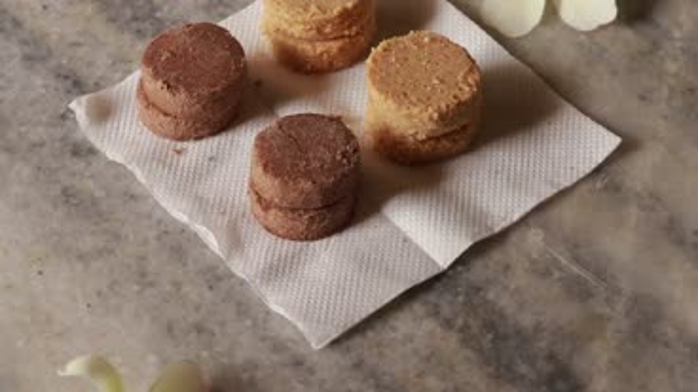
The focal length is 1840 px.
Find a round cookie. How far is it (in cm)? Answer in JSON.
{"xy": [423, 84], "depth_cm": 66.8}
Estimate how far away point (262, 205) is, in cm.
65.2
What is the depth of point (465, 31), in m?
0.72
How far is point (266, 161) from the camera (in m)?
0.64
